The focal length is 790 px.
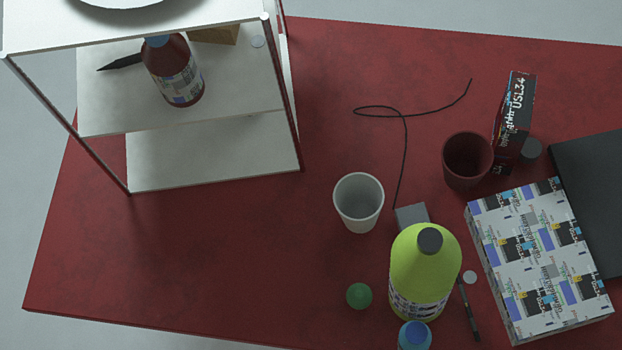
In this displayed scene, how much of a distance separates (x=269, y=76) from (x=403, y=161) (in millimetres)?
304

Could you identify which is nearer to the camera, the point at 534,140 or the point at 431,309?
the point at 431,309

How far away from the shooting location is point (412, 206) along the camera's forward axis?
122.3 cm

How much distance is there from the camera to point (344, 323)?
1198 mm

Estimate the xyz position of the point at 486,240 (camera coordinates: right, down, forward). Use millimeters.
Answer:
(257, 96, 1163)

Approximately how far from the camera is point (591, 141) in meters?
1.244

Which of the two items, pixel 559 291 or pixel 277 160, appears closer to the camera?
pixel 559 291

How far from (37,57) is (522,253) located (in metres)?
1.715

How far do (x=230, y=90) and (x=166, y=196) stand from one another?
288 mm

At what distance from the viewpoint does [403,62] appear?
1.343 m

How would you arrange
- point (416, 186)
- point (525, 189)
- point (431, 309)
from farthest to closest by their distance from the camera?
1. point (416, 186)
2. point (525, 189)
3. point (431, 309)

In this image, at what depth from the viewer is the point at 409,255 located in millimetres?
950

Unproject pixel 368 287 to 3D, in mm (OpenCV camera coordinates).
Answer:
(86, 169, 1183)

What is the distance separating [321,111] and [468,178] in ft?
0.950

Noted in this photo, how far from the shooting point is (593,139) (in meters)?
1.244

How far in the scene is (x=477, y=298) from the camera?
1195mm

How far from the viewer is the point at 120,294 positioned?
124.1 cm

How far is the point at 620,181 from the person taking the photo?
3.995ft

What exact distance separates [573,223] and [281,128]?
48.2 cm

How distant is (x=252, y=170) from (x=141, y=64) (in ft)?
0.894

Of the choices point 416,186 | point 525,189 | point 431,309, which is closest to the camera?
point 431,309

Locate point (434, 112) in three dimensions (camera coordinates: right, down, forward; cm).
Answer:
(20.4, -10.3, 130.4)
